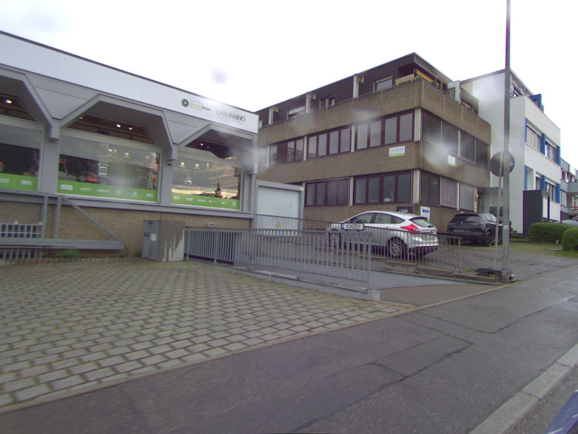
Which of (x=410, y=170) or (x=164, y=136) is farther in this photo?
(x=410, y=170)

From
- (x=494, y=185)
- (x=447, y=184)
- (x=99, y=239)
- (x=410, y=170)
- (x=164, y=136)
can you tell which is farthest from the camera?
(x=494, y=185)

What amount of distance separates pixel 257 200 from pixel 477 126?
54.9 feet

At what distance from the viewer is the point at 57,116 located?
35.3ft

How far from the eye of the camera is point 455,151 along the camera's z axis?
21618 mm

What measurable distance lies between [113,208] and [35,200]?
2.14 m

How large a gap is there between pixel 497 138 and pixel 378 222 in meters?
18.5

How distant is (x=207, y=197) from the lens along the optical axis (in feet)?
48.5

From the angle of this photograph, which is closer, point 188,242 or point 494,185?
point 188,242

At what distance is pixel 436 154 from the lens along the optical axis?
64.7 ft

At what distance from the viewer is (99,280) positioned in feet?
25.6

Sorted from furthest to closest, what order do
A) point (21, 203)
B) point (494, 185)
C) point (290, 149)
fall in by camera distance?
point (290, 149), point (494, 185), point (21, 203)

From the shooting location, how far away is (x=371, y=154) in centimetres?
2092

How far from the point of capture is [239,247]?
951cm

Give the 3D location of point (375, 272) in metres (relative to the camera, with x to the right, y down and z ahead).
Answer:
(2.51, 1.56, 10.38)

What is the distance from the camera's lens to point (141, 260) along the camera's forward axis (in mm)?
11193

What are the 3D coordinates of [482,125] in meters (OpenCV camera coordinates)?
(13.16, -5.99, 23.98)

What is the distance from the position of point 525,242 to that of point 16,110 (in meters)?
23.6

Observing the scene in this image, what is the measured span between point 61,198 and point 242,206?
6665mm

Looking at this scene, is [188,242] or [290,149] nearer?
[188,242]

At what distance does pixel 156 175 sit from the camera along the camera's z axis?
1398 cm

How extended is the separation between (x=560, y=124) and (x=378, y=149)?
68.1 ft

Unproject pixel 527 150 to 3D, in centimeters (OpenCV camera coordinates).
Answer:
(1624, -437, 2387)
